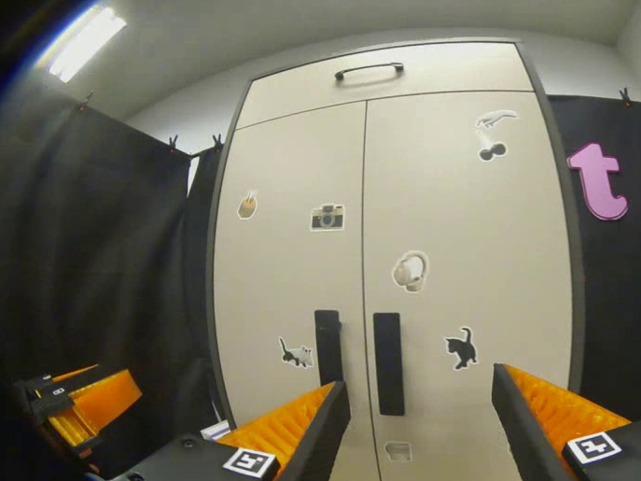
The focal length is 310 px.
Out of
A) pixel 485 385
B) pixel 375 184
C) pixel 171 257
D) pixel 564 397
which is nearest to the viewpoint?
pixel 564 397

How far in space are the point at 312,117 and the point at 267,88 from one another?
6.92 inches

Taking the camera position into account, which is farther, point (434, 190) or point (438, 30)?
point (438, 30)

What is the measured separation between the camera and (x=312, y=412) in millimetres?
117

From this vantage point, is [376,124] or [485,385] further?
[376,124]

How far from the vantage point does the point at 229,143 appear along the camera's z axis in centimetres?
53.7

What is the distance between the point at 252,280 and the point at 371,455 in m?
0.339

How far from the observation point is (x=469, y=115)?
346 mm

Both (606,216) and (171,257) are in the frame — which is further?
(171,257)

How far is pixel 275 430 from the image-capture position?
0.331 feet

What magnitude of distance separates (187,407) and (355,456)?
2.983 ft

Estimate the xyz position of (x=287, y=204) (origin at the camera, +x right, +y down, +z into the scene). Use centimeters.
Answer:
(-5.0, -6.0, 43.8)

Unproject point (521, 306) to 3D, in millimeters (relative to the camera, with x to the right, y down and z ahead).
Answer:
(223, 87, 274)

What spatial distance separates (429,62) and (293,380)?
60.7 centimetres

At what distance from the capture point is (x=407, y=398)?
0.314 m

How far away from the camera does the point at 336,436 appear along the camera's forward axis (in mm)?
116

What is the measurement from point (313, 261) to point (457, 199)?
0.209m

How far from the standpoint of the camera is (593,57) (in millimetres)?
791

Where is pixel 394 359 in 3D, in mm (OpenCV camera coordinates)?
(77, 154, 308)

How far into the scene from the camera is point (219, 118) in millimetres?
1709

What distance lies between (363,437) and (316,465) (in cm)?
32.8

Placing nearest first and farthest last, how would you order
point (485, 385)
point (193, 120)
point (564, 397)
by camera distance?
point (564, 397)
point (485, 385)
point (193, 120)

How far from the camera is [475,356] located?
28.8 centimetres
